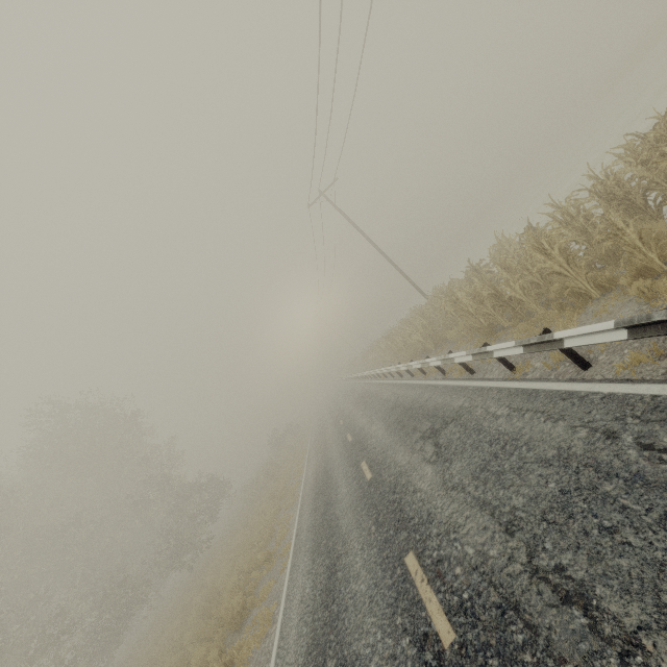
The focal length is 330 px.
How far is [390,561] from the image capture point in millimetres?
5527

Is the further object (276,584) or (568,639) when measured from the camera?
(276,584)

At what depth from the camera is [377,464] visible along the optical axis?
31.6ft

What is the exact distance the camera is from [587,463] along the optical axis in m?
3.82

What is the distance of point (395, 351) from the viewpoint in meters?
21.7

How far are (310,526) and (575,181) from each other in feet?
78.6

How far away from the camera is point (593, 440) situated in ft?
13.1

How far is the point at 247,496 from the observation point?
33156 mm

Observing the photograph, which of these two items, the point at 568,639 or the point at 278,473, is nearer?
the point at 568,639

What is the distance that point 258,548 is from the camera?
588 inches

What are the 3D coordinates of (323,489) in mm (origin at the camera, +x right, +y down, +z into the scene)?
(-382, 6019, 12883)

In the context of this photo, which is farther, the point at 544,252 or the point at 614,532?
the point at 544,252

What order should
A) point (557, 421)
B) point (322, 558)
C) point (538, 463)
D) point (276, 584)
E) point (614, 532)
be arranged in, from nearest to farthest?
point (614, 532), point (538, 463), point (557, 421), point (322, 558), point (276, 584)

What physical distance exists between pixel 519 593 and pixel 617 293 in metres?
5.80

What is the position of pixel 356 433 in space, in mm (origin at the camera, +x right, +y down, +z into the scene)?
(1071, 4544, 15227)

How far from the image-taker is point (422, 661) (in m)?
3.63

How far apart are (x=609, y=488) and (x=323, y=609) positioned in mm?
5501

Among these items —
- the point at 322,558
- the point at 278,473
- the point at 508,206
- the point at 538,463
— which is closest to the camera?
the point at 538,463
